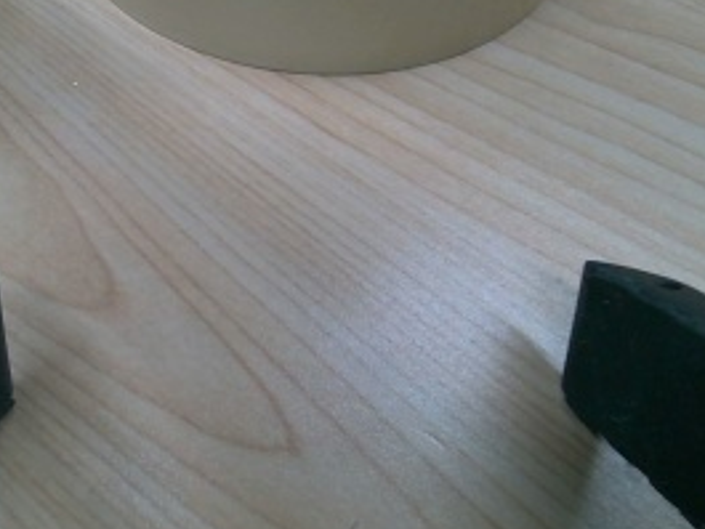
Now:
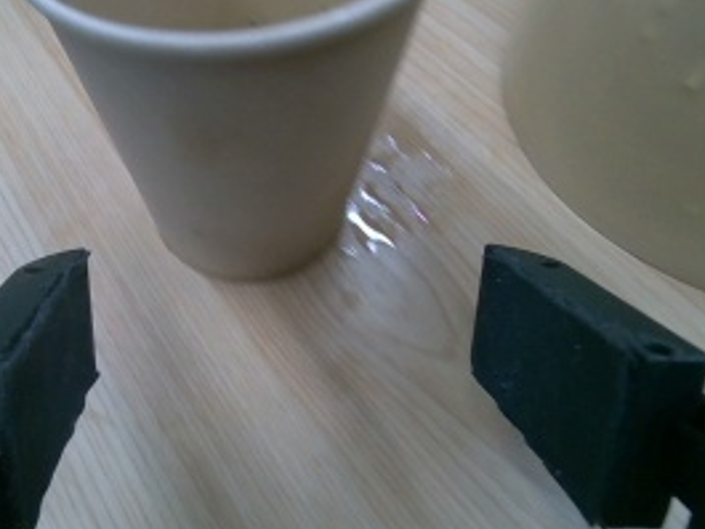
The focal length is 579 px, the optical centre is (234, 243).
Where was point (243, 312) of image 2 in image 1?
out of view
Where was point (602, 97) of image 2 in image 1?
out of view
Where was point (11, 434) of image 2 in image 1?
on the gripper
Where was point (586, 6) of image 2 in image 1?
out of view
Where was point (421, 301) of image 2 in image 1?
out of view
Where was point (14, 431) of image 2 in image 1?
on the gripper
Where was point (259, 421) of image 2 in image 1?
out of view
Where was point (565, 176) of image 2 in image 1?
out of view
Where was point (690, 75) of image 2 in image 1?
out of view
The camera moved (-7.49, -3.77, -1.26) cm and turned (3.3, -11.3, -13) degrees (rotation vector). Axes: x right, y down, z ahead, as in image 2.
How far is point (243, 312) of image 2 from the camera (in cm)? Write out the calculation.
Match in image 1: out of view, so can't triangulate
Depth: about 14.2 cm
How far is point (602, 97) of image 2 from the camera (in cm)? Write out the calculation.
Match in image 1: out of view, so can't triangulate
Depth: about 13.1 cm
